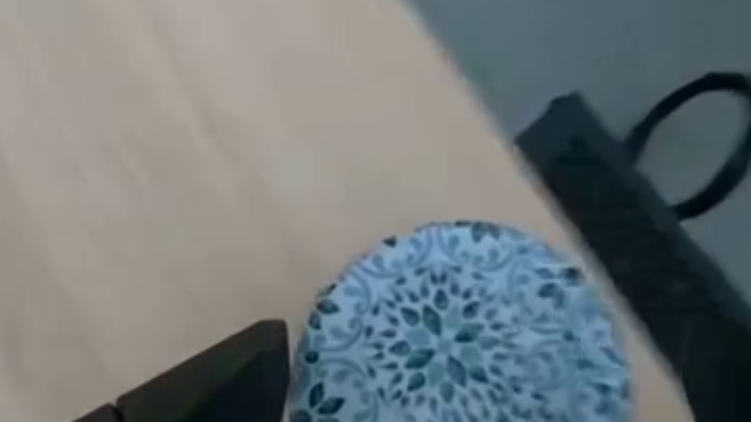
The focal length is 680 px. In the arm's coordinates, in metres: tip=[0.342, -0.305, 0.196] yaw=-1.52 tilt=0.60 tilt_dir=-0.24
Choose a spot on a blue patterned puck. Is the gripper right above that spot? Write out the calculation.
Blue patterned puck: pixel (462, 398)
Going straight down, the gripper lands at: (483, 346)
Error right in the image ≈ -0.004 m
Error up in the image ≈ -0.008 m
Image right, in the arm's axes = (cos(yaw), sin(yaw)) = (cos(-1.52), sin(-1.52)) = (0.051, -0.999)
Image up, in the arm's axes = (-sin(yaw), cos(yaw)) = (0.999, 0.051)
Move = error right · image right + error up · image up = -0.004 · (0.051, -0.999) + (-0.008) · (0.999, 0.051) = (-0.008, 0.004) m
New position = tip + move = (0.342, -0.305) + (-0.008, 0.004) = (0.334, -0.301) m
Length of the move = √((-0.008)² + 0.004²) = 0.009 m
Lined up (within 0.02 m)? 0.009 < 0.02, so yes
